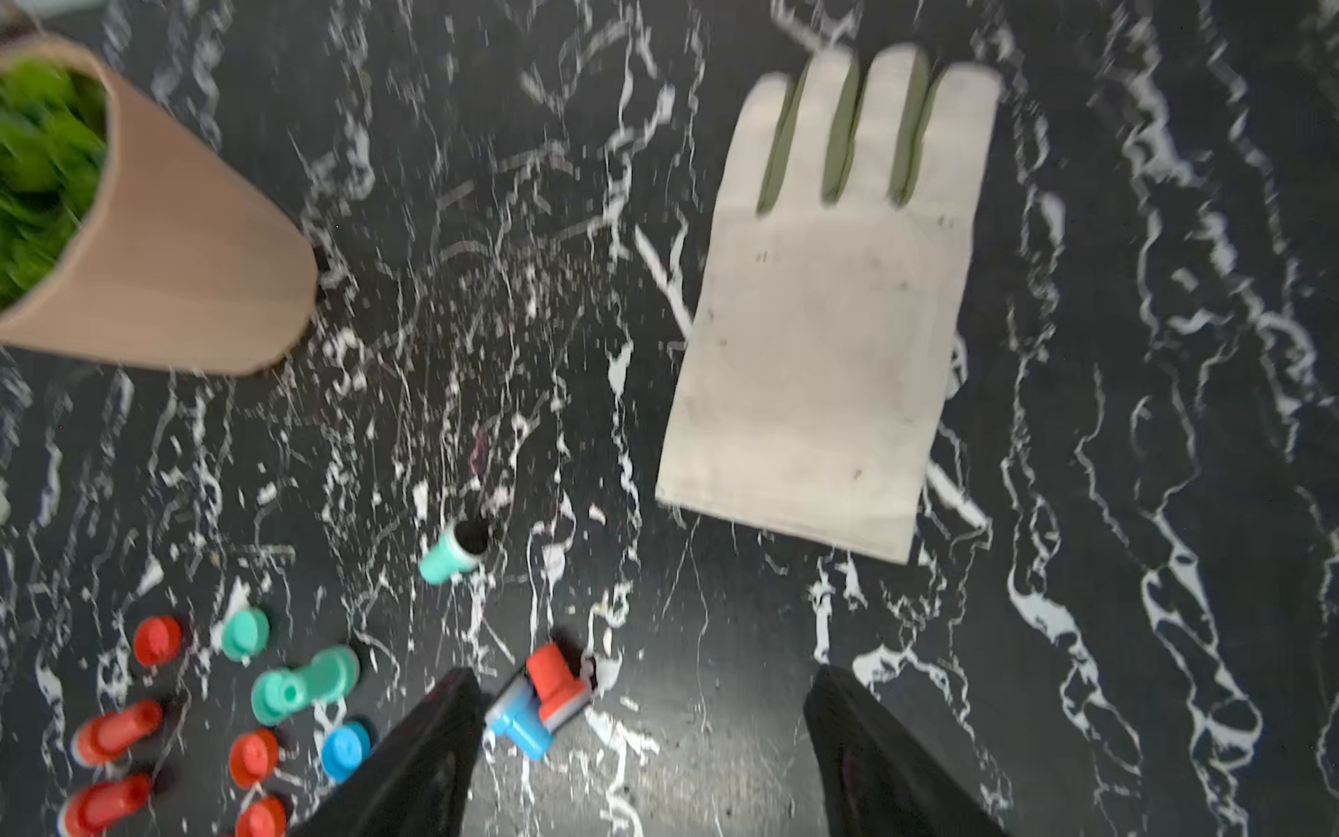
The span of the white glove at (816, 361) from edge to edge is 13 cm.
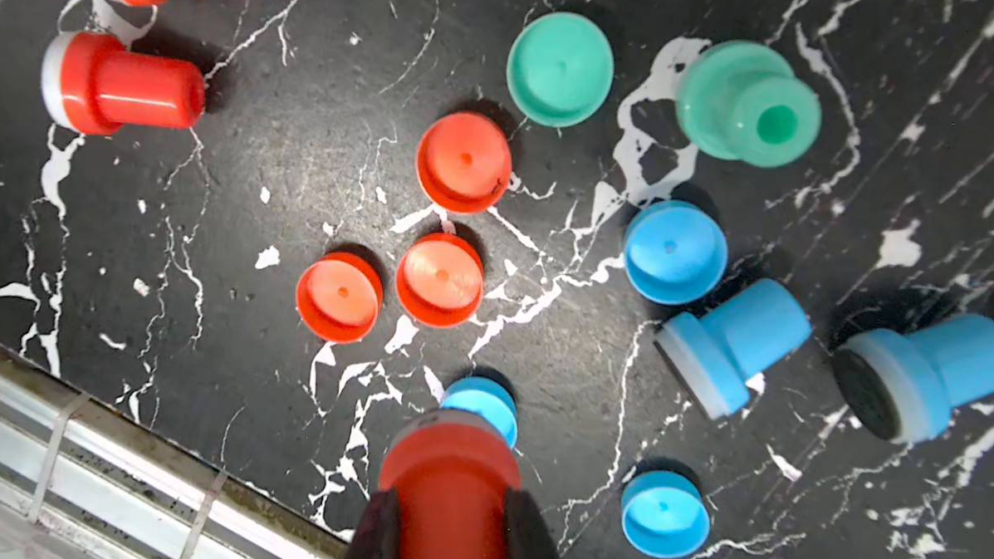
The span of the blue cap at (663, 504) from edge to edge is 3 cm.
